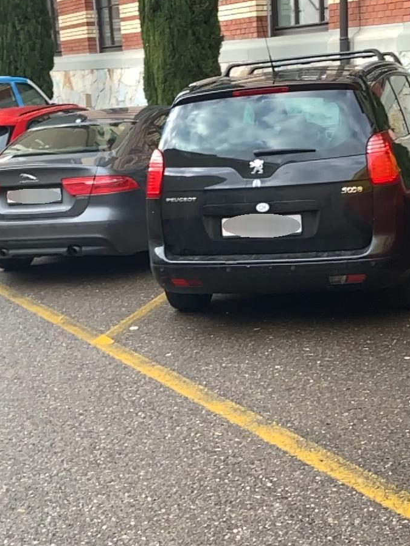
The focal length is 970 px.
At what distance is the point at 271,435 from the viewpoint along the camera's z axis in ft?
14.1

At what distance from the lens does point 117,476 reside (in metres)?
4.00

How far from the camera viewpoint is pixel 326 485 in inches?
148

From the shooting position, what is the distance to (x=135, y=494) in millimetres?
3826

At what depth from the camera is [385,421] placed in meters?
4.36

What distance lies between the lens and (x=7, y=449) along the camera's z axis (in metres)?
4.34
